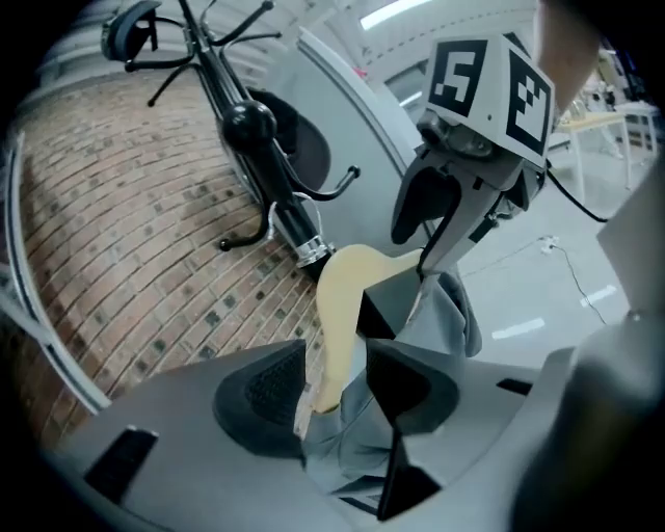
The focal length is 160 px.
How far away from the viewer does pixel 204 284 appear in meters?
0.42

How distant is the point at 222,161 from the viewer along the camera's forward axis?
0.56m

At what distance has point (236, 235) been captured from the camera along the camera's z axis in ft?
1.79

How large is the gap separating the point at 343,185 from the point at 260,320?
0.54 metres

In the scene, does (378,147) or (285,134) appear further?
(378,147)

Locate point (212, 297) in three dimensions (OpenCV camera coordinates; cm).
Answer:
(-39.2, 10.8, 42.6)

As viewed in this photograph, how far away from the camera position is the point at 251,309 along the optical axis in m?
0.52

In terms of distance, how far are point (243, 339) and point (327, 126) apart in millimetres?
705

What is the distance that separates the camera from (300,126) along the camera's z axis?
0.20m

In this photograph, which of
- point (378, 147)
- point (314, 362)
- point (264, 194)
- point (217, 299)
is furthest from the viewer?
point (314, 362)

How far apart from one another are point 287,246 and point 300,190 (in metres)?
0.58

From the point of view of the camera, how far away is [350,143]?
35.6 centimetres

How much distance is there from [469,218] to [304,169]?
22.2cm

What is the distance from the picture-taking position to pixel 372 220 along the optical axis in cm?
46.6

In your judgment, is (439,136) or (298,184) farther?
(298,184)

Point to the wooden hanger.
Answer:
(348, 291)

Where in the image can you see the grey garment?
(453, 311)

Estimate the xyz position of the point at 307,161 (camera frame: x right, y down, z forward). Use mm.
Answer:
(-42, -158, 214)

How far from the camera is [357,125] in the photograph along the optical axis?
12.61 inches
